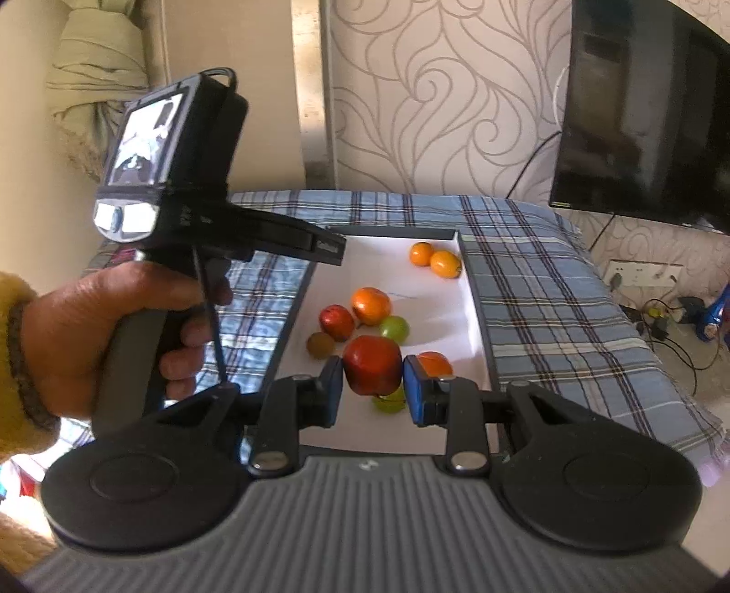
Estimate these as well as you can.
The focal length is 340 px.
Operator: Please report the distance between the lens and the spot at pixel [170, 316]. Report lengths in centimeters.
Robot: 15.0
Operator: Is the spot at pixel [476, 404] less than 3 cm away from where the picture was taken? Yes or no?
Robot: No.
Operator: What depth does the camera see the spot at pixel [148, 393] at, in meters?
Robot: 0.133
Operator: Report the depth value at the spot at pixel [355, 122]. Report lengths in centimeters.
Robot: 63.4
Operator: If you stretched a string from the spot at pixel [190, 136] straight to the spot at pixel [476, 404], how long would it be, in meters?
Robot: 0.139
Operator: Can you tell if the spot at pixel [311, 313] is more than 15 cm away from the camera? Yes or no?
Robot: Yes.
